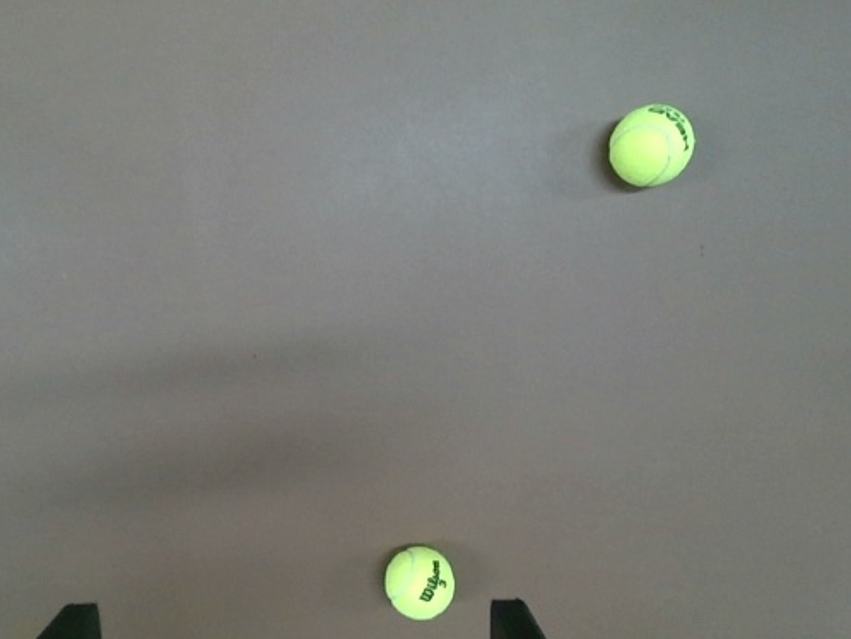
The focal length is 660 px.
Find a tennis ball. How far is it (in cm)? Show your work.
Pixel: (653, 137)
Opposite edges: (634, 111), (668, 179)
Span in pixels = √((668 - 634)² + (179 - 111)²) = 76 px
True span ≈ 6.5 cm
Depth = focal length × true span / span in pixels = 660 × 6.5 / 76 = 56.4 cm
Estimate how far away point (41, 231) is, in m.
0.630
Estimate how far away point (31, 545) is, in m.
0.696
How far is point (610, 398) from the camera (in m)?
0.646
